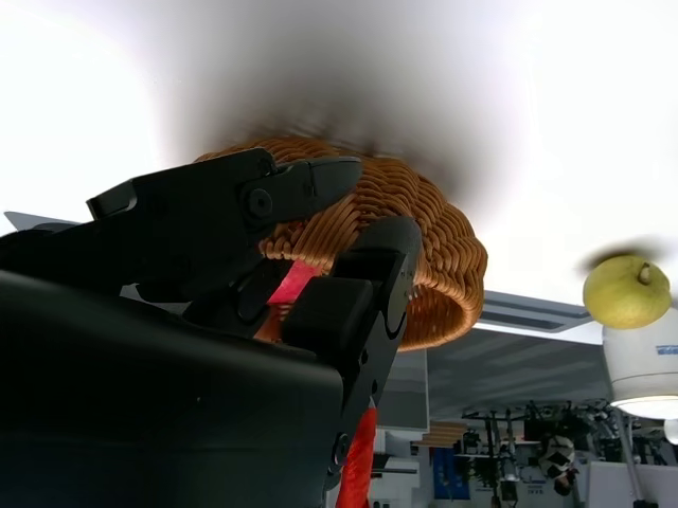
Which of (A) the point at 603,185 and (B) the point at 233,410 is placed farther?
(A) the point at 603,185

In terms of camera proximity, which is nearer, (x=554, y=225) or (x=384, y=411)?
(x=554, y=225)

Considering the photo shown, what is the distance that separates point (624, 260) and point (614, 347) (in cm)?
12.8

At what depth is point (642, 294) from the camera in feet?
0.968

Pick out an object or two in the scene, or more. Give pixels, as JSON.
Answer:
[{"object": "basket", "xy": [424, 234]}]

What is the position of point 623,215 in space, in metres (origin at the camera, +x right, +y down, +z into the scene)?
(0.197, -0.029, 0.289)

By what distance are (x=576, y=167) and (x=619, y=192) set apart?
4.3 cm

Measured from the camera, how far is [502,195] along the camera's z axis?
27.7 cm

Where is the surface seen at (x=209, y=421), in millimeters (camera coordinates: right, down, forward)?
(-20, 25, 63)

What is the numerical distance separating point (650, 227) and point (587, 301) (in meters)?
0.069

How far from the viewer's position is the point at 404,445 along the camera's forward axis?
253.6 cm

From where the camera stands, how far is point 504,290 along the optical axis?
16.14 inches

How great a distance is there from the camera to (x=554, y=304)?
42.6 centimetres

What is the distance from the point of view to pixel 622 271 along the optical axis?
11.94 inches

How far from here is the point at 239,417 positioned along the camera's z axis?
6.8cm

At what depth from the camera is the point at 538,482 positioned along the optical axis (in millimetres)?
3308

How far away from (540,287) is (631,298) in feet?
0.339
